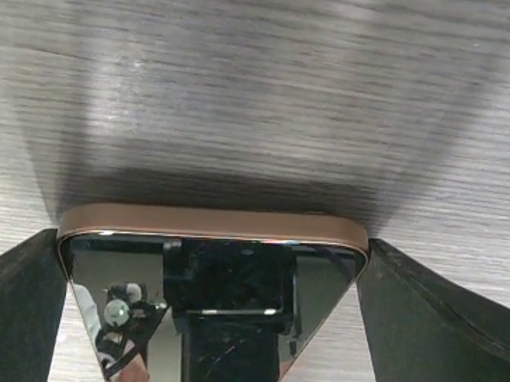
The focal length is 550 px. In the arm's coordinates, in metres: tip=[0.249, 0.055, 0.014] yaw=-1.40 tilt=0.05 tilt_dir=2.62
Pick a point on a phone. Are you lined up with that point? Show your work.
Phone: pixel (212, 319)
Going straight down, the gripper lands at: (211, 244)
Offset right in the picture ≈ 0.001 m
Offset up in the picture ≈ -0.013 m
Picture right, in the arm's axes = (cos(yaw), sin(yaw)) = (cos(-1.40), sin(-1.40)) = (0.170, -0.985)
Picture up, in the arm's axes = (-sin(yaw), cos(yaw)) = (0.985, 0.170)
Move = offset right × picture right + offset up × picture up = 0.001 × (0.170, -0.985) + (-0.013) × (0.985, 0.170) = (-0.013, -0.003) m
Goal = tip + move = (0.249, 0.055) + (-0.013, -0.003) = (0.236, 0.052) m
Length of the move = √((-0.013)² + (-0.003)²) = 0.013 m
Lined up (within 0.02 m)? 0.013 < 0.02, so yes
